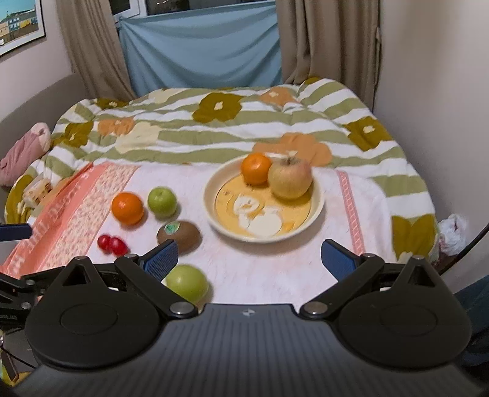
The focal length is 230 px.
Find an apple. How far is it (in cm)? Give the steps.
Position in the image: (291, 174)
Endpoints: (268, 180), (312, 176)
Apparent size = sqrt((312 - 268)^2 + (180 - 176)^2) = 44 px
Actual size ≈ 7.1 cm
Depth = focal length * actual size / apparent size = 230 * 7.1 / 44 = 37.1 cm
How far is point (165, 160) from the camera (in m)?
0.852
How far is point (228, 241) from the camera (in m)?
0.340
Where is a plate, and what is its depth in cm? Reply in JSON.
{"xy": [248, 214], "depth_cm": 36.8}
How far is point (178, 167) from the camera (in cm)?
49.0
